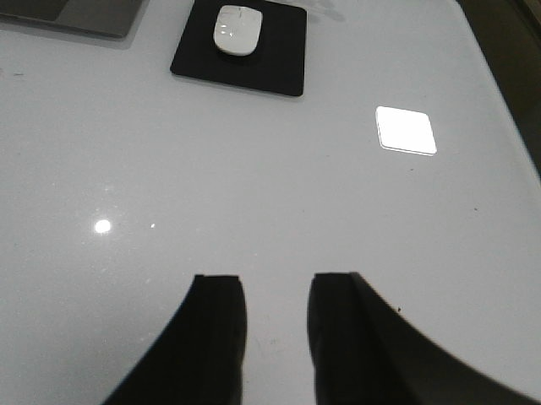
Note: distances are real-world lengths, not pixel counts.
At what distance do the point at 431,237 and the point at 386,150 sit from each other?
0.117 metres

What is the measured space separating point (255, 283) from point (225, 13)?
0.378m

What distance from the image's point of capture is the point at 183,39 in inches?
21.36

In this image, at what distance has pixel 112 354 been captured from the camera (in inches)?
12.04

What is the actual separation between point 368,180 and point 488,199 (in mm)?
137

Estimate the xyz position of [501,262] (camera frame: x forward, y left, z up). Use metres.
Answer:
(0.414, -0.230, -0.069)

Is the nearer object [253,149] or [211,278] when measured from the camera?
[211,278]

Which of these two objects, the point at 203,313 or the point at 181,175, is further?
the point at 181,175

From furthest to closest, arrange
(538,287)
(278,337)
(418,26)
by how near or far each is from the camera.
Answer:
1. (418,26)
2. (538,287)
3. (278,337)

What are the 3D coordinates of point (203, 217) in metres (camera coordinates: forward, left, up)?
(0.388, 0.060, -0.023)

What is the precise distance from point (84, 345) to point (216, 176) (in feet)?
0.622

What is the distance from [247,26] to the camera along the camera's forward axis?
0.548 metres

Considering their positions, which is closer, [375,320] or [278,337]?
[375,320]

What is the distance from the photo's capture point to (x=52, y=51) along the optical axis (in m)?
0.488

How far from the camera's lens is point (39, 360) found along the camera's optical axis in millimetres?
296

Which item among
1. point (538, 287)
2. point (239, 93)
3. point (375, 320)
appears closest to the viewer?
point (375, 320)

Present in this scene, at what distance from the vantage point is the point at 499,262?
413 millimetres

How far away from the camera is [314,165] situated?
45.1 cm

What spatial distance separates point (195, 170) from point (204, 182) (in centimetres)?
1.7

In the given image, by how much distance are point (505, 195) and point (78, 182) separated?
0.451 metres

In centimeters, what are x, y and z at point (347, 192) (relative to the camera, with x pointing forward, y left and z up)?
(43.5, -8.4, 0.0)

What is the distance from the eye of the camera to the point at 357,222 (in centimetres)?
41.4

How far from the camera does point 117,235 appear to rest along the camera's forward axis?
363 millimetres
